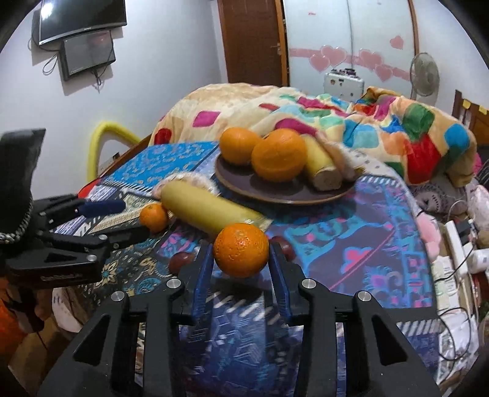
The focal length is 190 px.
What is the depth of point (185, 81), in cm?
171.7
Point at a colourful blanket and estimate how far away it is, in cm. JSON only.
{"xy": [369, 129], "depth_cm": 45.0}
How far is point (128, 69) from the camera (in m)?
1.005
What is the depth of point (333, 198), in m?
0.169
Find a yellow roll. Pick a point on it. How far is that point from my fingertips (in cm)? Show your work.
Where the fingertips would meet: at (240, 254), depth ≈ 12.9 cm
Yellow roll: at (197, 207), depth ≈ 16.2 cm
Forward = object depth - fingertip depth = 16.2 - 12.9 = 3.3 cm
Right of the fingertips ≈ -3.7 cm
Down from the fingertips ≈ -3.2 cm
Distance = sqrt(forward^2 + right^2 + down^2) = sqrt(3.3^2 + (-3.7)^2 + (-3.2)^2) = 5.9 cm
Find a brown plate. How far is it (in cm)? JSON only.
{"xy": [240, 180], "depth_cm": 23.6}
